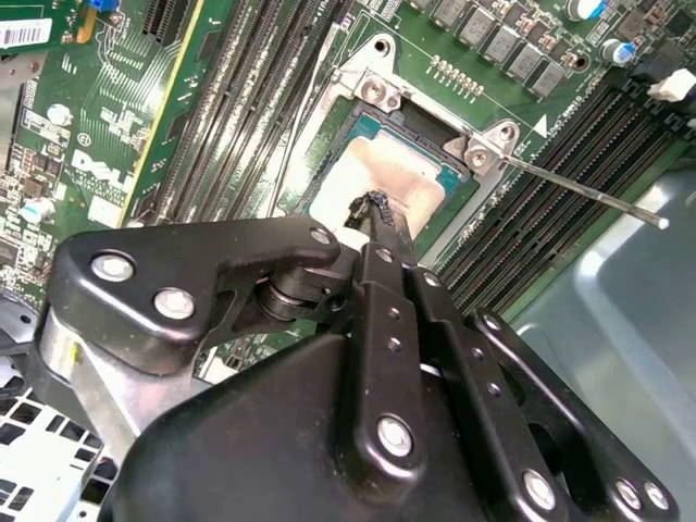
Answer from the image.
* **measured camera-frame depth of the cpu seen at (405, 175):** 6 inches
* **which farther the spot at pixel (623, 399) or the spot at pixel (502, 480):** the spot at pixel (623, 399)
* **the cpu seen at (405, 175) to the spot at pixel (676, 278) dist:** 4 inches
